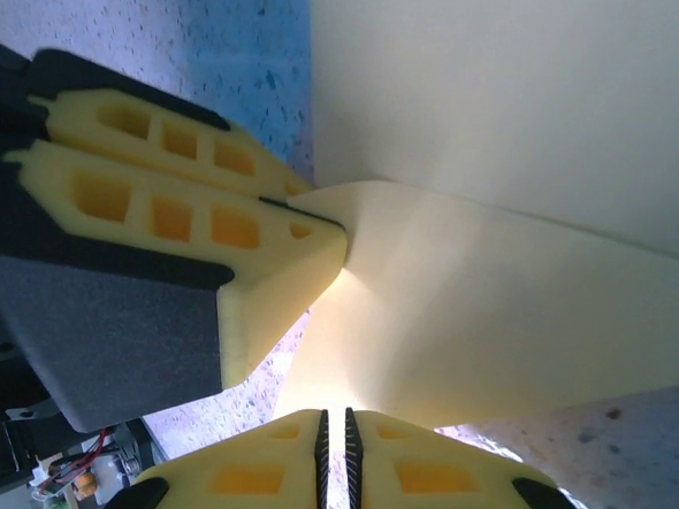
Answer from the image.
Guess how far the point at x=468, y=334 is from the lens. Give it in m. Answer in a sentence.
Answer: In this image, the depth of the point at x=468, y=334 is roughly 0.087 metres.
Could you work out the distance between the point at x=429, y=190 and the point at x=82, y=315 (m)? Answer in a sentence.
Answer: The 3D distance between the point at x=429, y=190 and the point at x=82, y=315 comes to 0.064 metres.
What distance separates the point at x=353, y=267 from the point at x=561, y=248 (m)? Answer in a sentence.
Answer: The point at x=561, y=248 lies at a distance from the point at x=353, y=267 of about 0.048 metres.
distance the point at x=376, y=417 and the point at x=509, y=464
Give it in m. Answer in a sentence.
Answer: The point at x=376, y=417 and the point at x=509, y=464 sit about 0.025 metres from each other.
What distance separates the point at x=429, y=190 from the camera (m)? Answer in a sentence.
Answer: From the viewpoint of this photo, the point at x=429, y=190 is 0.087 metres away.
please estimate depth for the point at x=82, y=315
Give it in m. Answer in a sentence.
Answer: The point at x=82, y=315 has a depth from the camera of 0.068 metres.
